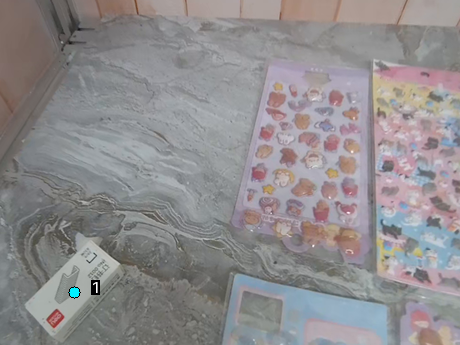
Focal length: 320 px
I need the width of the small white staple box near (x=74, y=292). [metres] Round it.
0.03 meters
